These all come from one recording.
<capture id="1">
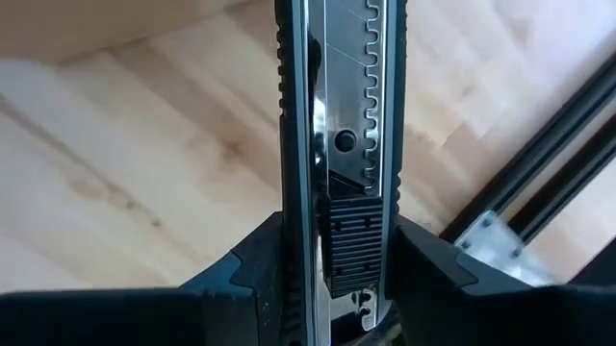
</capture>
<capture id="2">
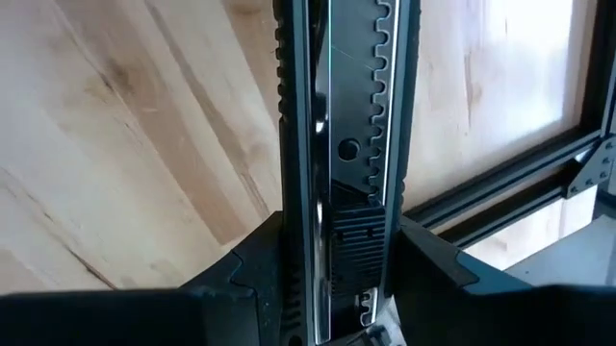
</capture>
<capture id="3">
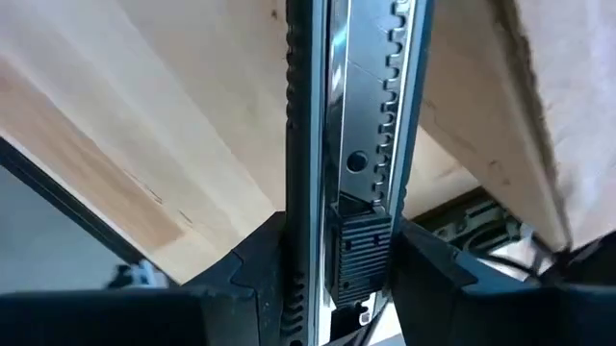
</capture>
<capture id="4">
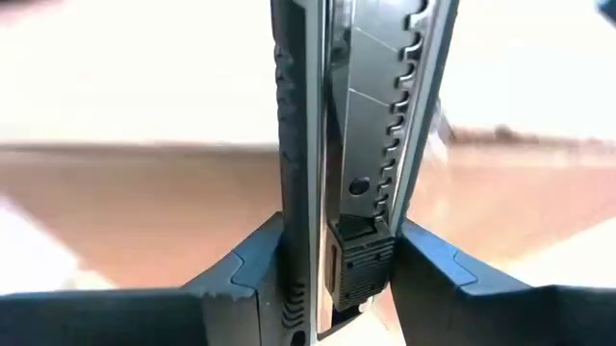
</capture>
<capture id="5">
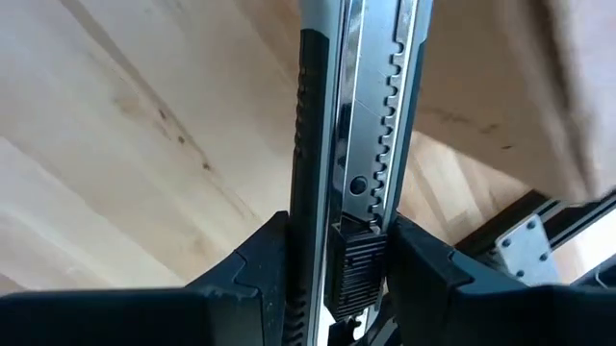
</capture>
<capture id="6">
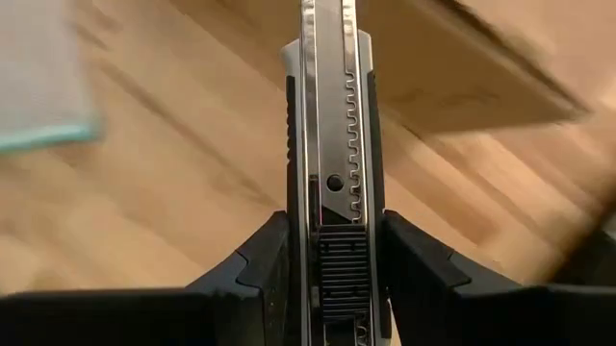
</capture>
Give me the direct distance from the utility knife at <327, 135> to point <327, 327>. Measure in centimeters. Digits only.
5.8
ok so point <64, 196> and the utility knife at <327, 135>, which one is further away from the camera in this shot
point <64, 196>
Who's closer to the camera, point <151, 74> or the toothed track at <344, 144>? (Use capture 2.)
toothed track at <344, 144>
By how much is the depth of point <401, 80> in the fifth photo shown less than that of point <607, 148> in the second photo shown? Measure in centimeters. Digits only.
27.4
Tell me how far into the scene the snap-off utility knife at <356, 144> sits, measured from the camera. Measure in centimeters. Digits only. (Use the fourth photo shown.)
6.5
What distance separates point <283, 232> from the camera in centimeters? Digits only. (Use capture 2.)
8.6
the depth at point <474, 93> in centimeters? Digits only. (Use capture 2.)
29.0
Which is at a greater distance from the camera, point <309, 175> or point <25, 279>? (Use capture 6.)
point <25, 279>
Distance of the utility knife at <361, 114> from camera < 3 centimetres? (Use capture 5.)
No.
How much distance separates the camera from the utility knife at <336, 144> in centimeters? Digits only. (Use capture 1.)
7.6
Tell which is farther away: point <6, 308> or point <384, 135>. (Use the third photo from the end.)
point <384, 135>
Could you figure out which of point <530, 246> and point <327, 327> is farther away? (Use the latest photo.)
point <530, 246>
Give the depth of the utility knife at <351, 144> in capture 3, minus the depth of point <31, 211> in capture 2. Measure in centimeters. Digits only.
-14.7
